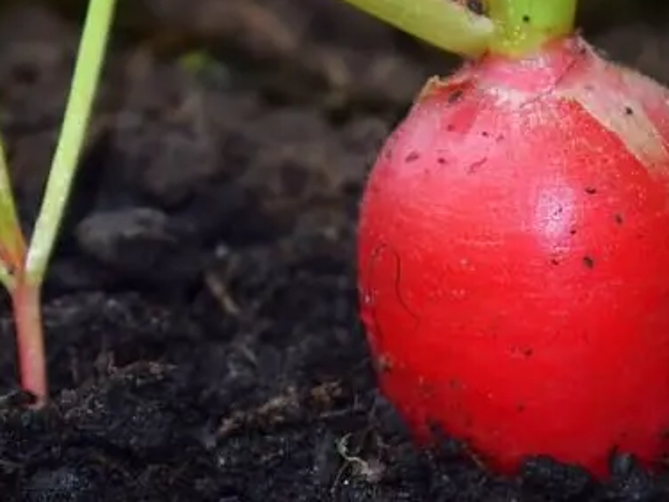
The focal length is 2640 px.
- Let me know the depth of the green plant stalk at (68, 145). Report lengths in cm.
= 20.3
